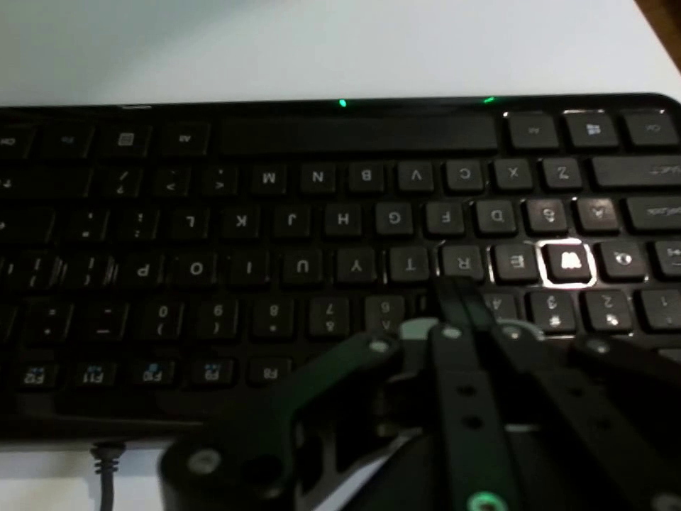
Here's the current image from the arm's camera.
[request] Quick one: depth of the surface at (46, 478) (m)?
[reply] 0.181 m
[request] Tell me the distance from the viewpoint to the surface at (479, 225). Report lengths in m.
[reply] 0.191 m
[request] From this vantage point, how far off is the surface at (47, 460) (m)?
[reply] 0.183 m
[request] What is the distance between the camera and the surface at (604, 116) (m)?
[reply] 0.212 m
